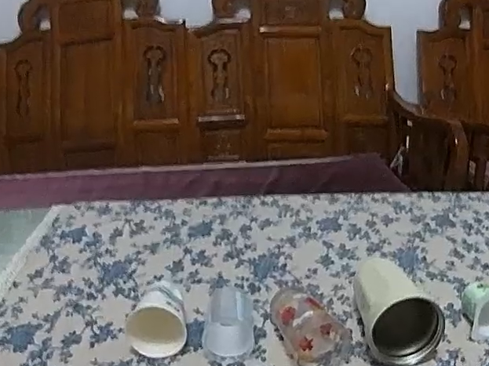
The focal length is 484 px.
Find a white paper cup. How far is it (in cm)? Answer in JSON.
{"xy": [160, 322], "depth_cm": 54.3}
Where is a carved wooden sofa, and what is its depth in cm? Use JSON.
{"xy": [209, 101], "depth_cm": 157.7}
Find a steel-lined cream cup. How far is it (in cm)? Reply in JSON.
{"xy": [397, 314], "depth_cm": 52.3}
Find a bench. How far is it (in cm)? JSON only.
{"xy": [200, 182], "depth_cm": 142.0}
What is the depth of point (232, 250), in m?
0.791
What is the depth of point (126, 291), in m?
0.682
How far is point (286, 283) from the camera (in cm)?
69.3
